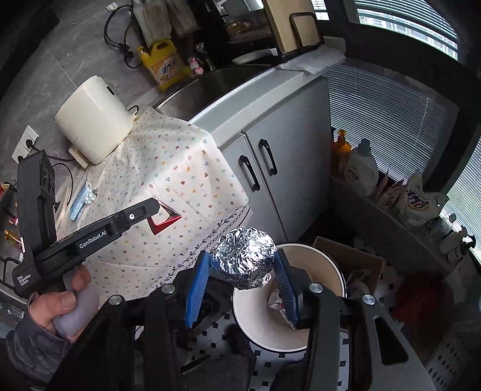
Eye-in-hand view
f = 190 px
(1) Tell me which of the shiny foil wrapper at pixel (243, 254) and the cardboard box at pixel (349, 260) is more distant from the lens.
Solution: The cardboard box.
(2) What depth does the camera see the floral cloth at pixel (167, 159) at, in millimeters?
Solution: Roughly 296mm.
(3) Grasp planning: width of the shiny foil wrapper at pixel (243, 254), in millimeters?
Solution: Roughly 46mm.
